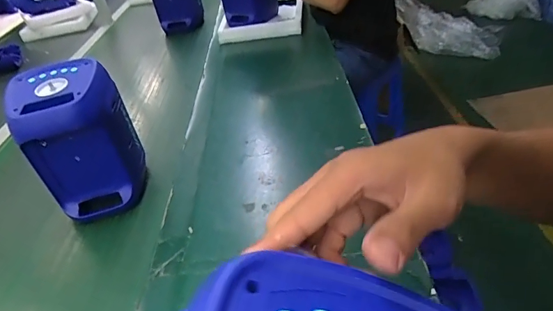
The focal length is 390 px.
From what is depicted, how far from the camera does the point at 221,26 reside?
147.0cm

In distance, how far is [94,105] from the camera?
0.620m

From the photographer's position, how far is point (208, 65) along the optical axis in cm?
121.8

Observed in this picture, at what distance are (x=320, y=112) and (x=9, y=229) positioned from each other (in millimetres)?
669

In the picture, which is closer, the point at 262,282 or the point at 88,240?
the point at 262,282

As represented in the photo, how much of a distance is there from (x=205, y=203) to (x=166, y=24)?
1126mm

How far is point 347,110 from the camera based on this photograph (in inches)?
33.72

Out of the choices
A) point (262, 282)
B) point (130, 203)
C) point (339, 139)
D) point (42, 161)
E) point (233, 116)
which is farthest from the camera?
point (233, 116)

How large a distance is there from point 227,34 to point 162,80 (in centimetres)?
39.0

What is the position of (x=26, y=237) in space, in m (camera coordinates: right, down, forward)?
(-0.496, 0.163, 0.759)

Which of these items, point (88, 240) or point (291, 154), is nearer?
point (88, 240)

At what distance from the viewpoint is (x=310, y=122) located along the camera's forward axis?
2.789 ft

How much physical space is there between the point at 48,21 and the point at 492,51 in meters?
2.576

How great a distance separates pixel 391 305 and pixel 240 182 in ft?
1.837

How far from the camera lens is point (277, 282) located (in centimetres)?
20.2

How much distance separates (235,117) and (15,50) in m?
1.247

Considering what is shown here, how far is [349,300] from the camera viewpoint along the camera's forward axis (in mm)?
204

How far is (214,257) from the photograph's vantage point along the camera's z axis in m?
0.597

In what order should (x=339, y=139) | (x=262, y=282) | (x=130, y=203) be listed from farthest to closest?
(x=339, y=139) > (x=130, y=203) > (x=262, y=282)

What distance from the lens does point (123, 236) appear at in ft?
2.225

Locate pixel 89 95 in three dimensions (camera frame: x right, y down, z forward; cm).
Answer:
(-29.8, -9.5, 61.4)

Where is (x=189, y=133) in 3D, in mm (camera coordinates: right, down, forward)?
(-205, -51, 909)

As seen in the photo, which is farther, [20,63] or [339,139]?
[20,63]
